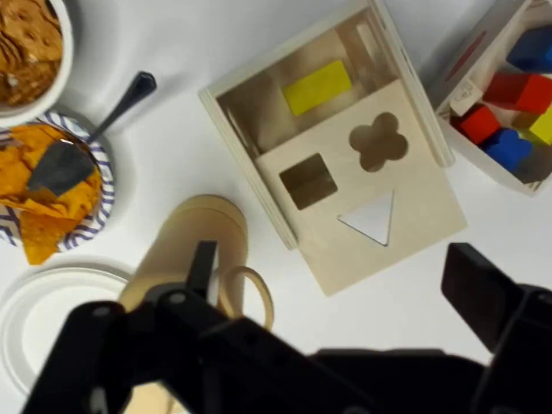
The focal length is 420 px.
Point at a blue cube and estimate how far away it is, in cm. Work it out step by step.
Position in the image: (549, 48)
Endpoints: (549, 25), (549, 73)
Size in the image = 73 - 25 = 48 px
Physical size ~ 4.2 cm
Distance = focal length * physical size / size in the image = 420 * 4.2 / 48 = 36.8 cm
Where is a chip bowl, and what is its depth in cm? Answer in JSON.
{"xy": [106, 189], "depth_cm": 42.8}
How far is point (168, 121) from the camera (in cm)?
44.4
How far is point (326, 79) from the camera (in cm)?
41.8
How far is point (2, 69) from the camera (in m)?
0.402
